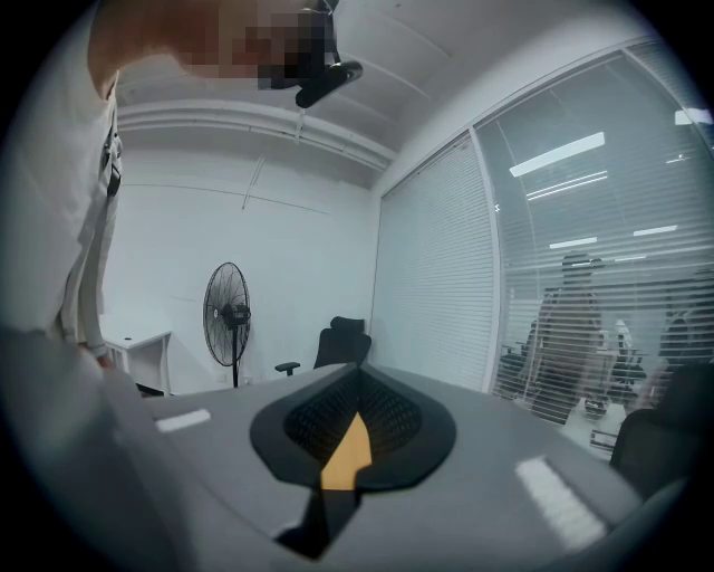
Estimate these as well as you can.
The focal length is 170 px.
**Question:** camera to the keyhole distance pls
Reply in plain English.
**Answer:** I'd need a view that shows the keyhole, and this one doesn't.

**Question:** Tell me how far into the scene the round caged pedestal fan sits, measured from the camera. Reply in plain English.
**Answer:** The round caged pedestal fan lies at roughly 1.1 meters from the camera.

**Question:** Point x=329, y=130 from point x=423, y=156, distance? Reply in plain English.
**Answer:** The distance from point x=329, y=130 to point x=423, y=156 is 0.9 meters.

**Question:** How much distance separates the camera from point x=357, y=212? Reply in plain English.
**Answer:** Looking through the camera, point x=357, y=212 is about 1.9 meters away.

